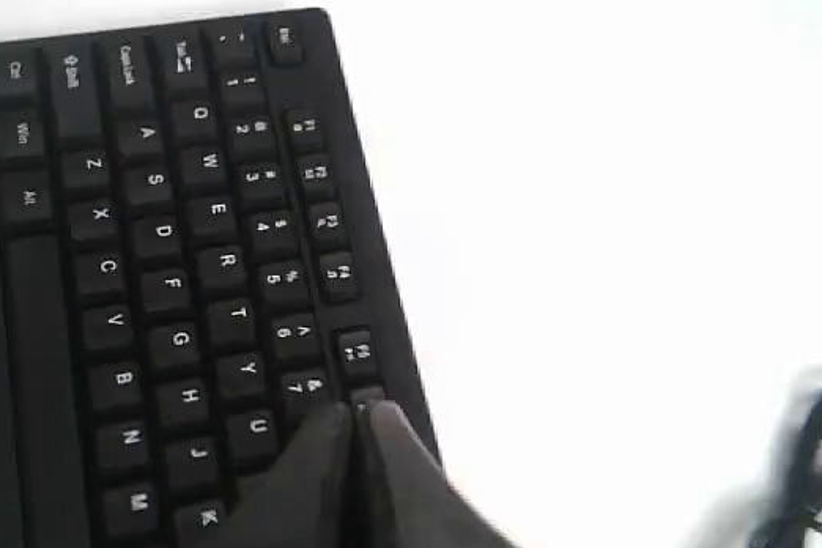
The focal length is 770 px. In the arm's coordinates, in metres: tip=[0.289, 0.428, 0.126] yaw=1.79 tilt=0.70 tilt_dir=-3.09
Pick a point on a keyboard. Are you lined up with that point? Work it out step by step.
Keyboard: pixel (142, 284)
Where the gripper would land if it went straight down: (279, 526)
Offset right in the picture ≈ -0.047 m
Offset up in the picture ≈ 0.072 m
Picture right, in the arm's axes = (cos(yaw), sin(yaw)) = (cos(1.79), sin(1.79)) = (-0.217, 0.976)
Picture up, in the arm's axes = (-sin(yaw), cos(yaw)) = (-0.976, -0.217)
Move = offset right × picture right + offset up × picture up = -0.047 × (-0.217, 0.976) + 0.072 × (-0.976, -0.217) = (-0.060, -0.061) m
Target = tip + move = (0.289, 0.428) + (-0.060, -0.061) = (0.229, 0.367) m
Length of the move = √((-0.060)² + (-0.061)²) = 0.086 m
Lined up (within 0.02 m)? 0.086 ≥ 0.02, so no
